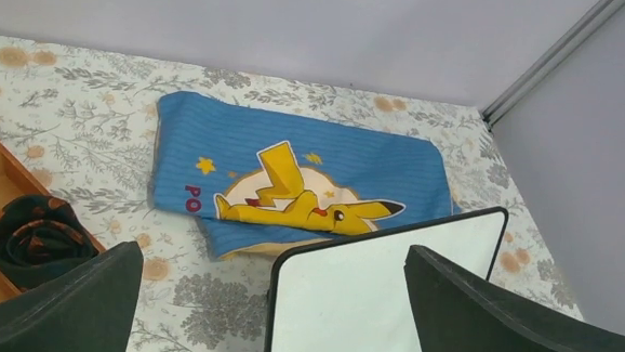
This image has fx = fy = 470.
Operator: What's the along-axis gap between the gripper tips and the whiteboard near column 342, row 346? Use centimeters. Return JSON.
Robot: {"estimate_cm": 10.5}
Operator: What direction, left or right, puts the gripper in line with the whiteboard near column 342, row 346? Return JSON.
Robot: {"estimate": "right"}
